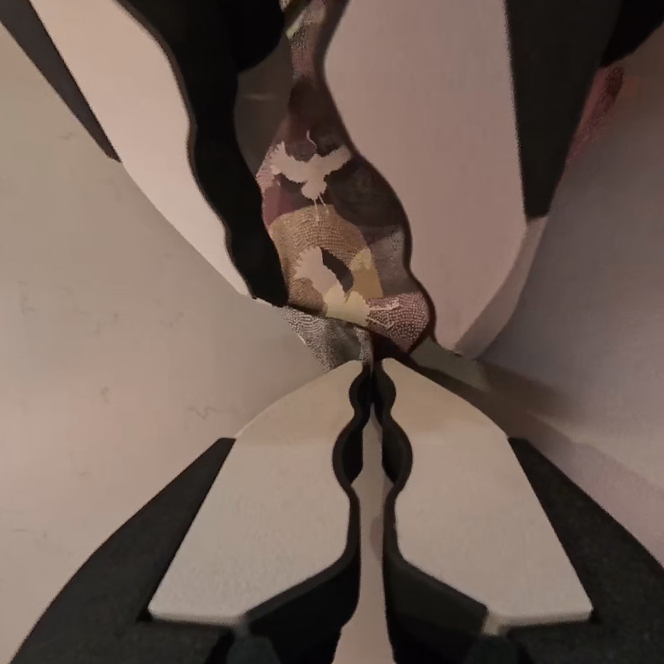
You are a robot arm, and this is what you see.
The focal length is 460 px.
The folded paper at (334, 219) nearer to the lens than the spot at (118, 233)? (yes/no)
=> yes
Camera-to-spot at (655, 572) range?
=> 5.9 cm
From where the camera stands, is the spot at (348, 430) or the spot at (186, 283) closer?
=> the spot at (348, 430)
